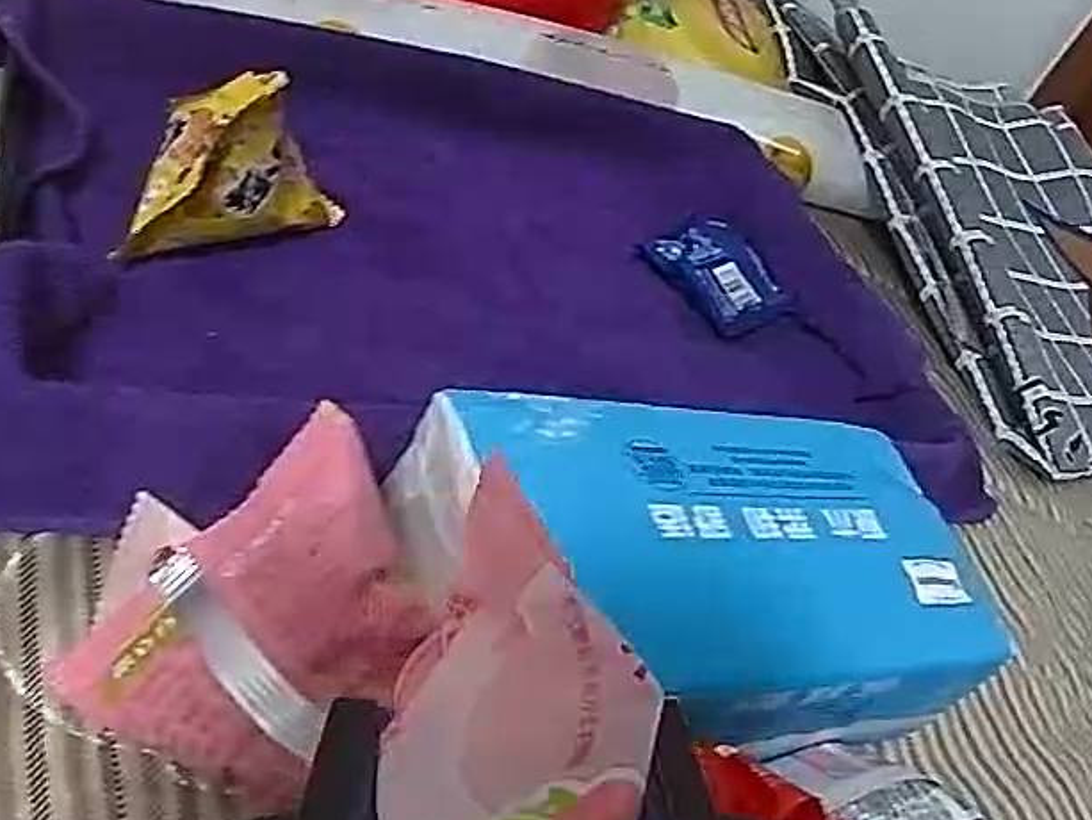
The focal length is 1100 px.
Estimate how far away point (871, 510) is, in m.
0.285
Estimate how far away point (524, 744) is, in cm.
11.3
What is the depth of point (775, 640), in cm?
24.0
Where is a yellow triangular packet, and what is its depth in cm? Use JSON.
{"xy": [220, 163], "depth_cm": 30.2}
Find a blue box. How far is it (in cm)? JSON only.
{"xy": [700, 555], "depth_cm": 24.4}
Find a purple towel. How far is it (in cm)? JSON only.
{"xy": [487, 252], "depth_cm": 39.4}
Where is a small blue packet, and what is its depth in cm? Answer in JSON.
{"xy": [718, 278], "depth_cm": 42.6}
